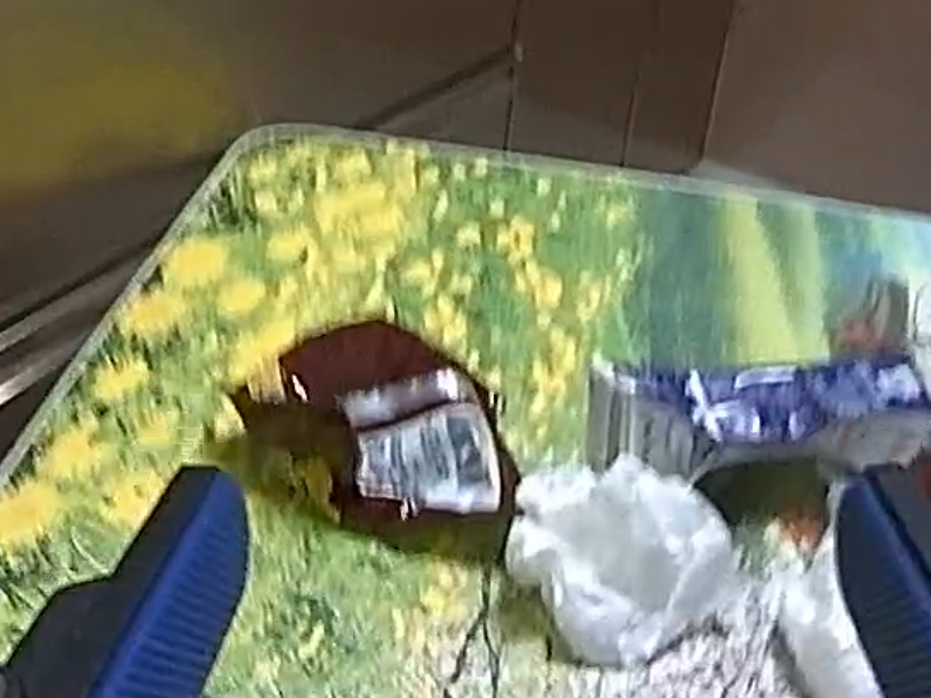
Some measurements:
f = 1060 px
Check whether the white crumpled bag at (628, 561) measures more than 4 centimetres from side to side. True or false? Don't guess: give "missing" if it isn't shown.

true

